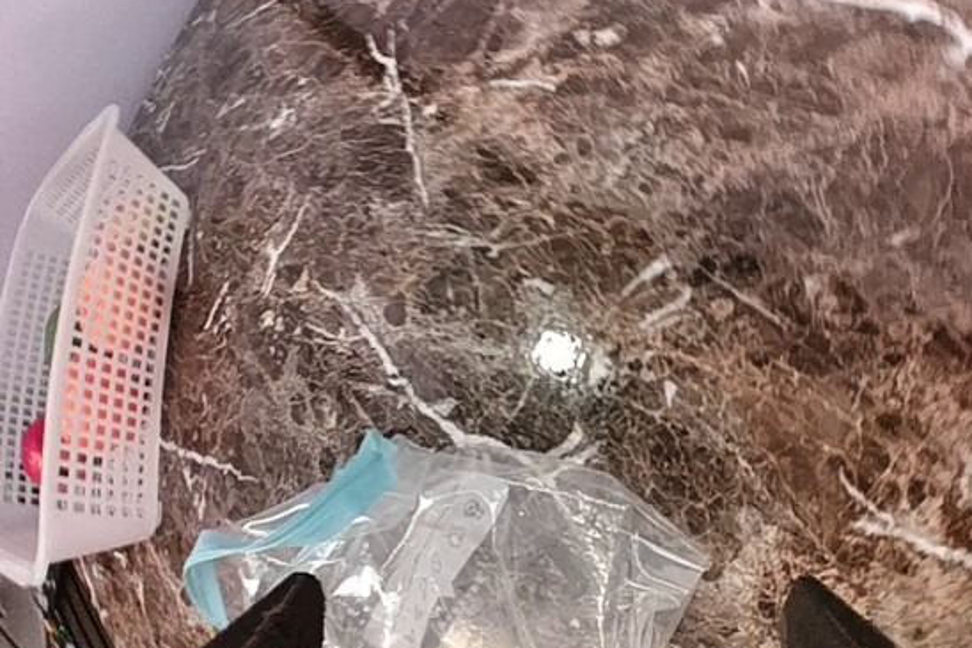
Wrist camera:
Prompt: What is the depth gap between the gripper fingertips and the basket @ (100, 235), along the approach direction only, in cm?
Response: I'd say 26.1 centimeters.

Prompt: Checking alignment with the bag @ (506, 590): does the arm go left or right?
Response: Left, as far as I can tell.

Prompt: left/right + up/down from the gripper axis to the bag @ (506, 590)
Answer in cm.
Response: Move 1.9 centimeters left and 11.5 centimeters down.

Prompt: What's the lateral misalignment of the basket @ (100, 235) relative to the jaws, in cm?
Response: Roughly 31.2 centimeters left for the basket @ (100, 235).

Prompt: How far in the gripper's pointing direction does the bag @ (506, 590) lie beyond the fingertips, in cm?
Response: About 9.4 centimeters, forward only.

